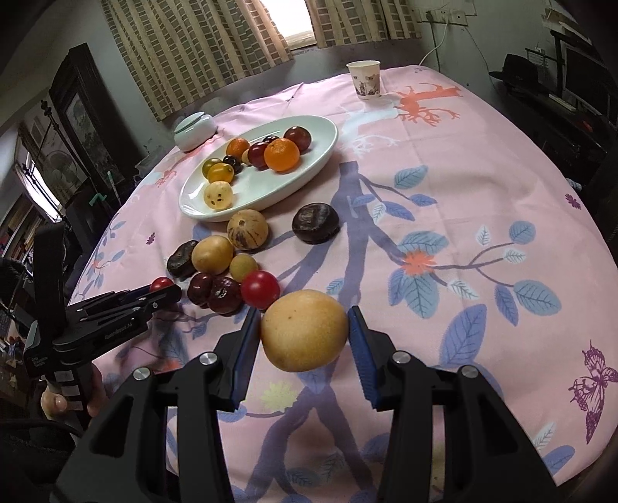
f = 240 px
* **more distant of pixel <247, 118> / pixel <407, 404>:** pixel <247, 118>
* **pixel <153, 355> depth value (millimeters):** 189
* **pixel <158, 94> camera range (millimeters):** 1000
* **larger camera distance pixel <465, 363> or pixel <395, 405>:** pixel <465, 363>
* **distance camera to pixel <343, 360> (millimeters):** 147
